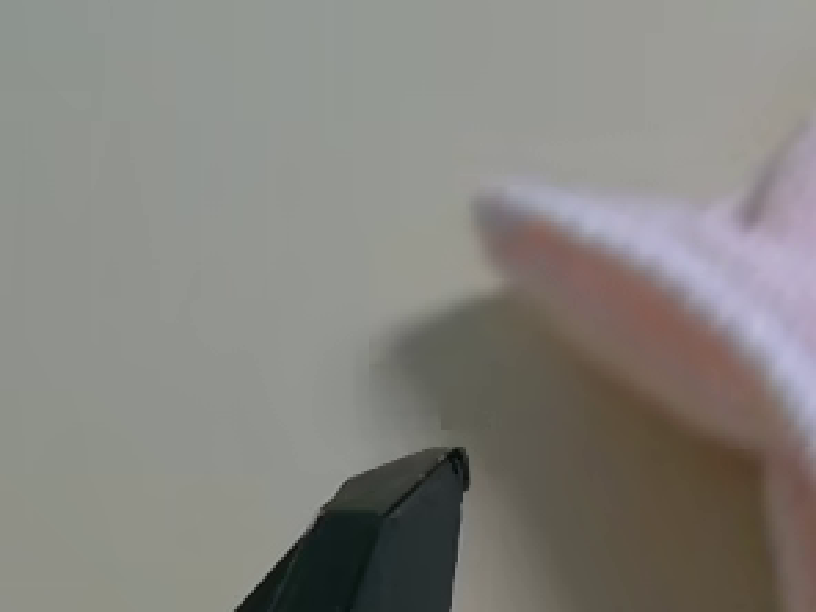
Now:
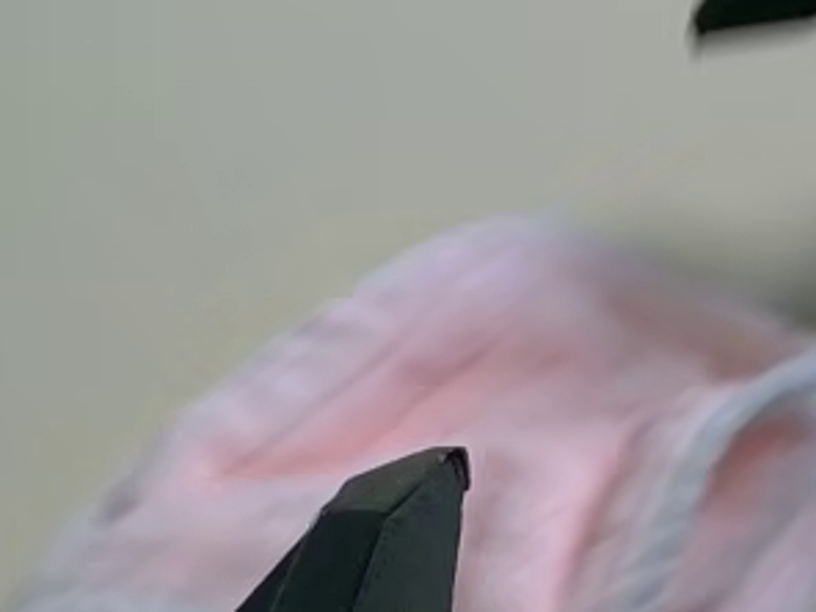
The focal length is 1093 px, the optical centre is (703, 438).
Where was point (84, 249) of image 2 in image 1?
out of view
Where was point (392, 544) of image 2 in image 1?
on the gripper
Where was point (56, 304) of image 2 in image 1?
out of view
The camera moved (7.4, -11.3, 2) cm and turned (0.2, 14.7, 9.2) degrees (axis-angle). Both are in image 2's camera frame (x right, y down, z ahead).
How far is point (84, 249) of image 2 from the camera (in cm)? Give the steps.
Match in image 1: out of view, so can't triangulate
Depth ≈ 28.3 cm
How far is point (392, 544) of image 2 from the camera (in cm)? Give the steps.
Match in image 1: it moves with the camera, so can't triangulate
Depth ≈ 9.9 cm
